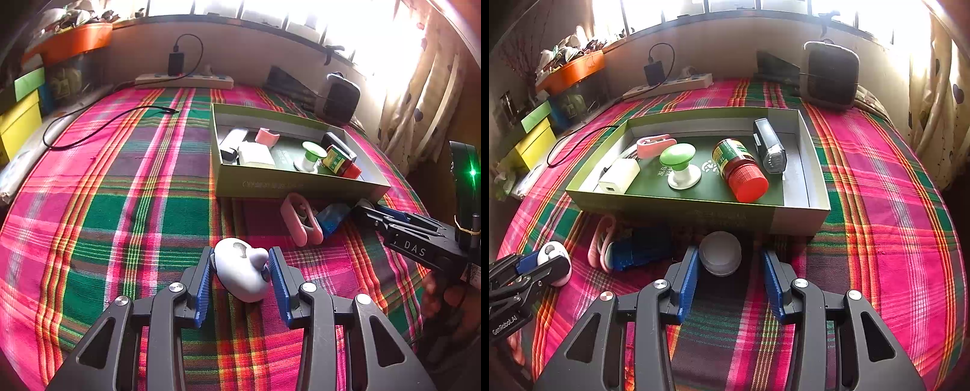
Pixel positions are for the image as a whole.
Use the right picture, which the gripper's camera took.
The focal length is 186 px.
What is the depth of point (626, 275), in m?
0.121
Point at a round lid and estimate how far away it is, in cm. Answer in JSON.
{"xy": [719, 253], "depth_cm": 11.6}
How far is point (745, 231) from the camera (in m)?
0.135
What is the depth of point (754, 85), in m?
0.380
